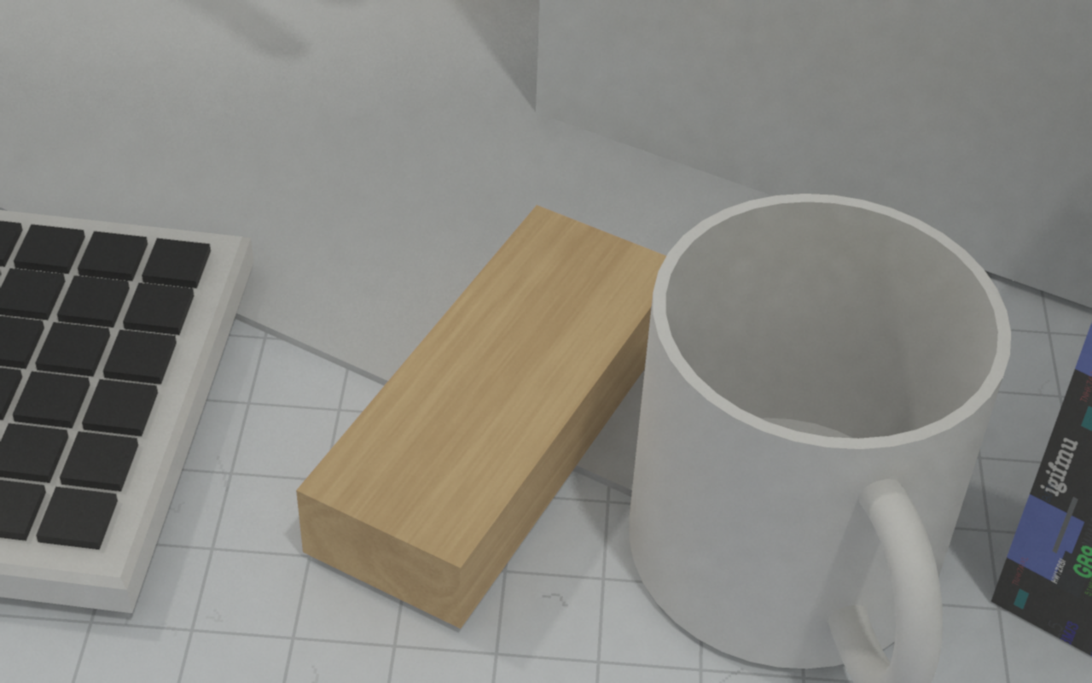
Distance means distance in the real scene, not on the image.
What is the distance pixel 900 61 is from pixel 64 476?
0.261m

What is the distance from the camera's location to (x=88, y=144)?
579 mm

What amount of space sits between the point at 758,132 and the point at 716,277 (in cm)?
12.1

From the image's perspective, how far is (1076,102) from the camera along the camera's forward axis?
1.633 ft

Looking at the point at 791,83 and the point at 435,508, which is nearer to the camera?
the point at 435,508

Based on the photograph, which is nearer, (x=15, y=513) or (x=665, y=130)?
(x=15, y=513)

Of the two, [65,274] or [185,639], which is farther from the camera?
[65,274]

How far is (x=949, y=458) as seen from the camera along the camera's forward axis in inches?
15.86

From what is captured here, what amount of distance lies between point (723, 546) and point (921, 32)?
0.565 ft

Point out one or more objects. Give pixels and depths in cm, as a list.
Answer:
- mug (827, 364): 48.3 cm

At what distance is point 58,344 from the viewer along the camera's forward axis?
494 millimetres

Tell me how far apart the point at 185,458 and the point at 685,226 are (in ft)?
0.572

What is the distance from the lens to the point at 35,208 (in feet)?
1.828

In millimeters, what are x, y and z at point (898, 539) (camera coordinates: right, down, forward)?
(76, 43, 385)

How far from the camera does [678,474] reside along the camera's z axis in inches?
16.59

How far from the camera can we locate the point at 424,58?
0.616m

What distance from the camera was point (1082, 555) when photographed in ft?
1.434

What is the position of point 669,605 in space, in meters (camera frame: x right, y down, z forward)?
(0.031, 0.067, 0.456)
